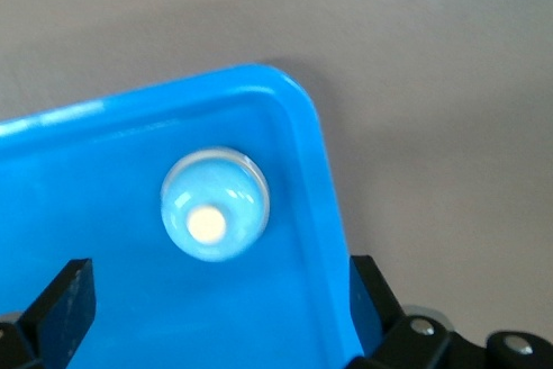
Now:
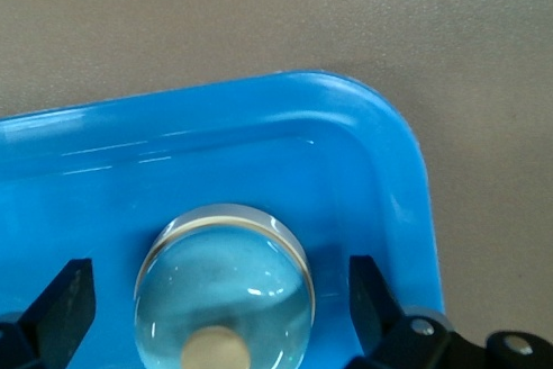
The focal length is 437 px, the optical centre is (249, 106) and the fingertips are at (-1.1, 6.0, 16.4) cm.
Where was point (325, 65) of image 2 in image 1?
[258, 61]
